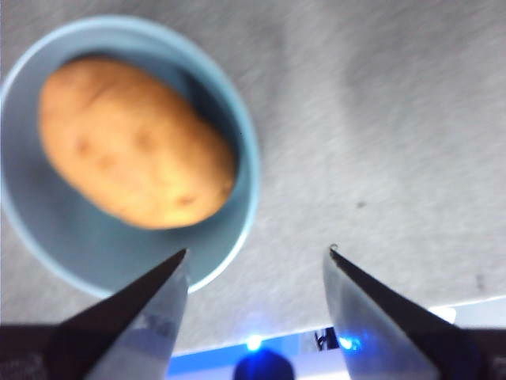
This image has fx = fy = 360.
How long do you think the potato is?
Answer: ~92 mm
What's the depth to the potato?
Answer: ~146 mm
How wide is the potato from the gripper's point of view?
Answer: ~63 mm
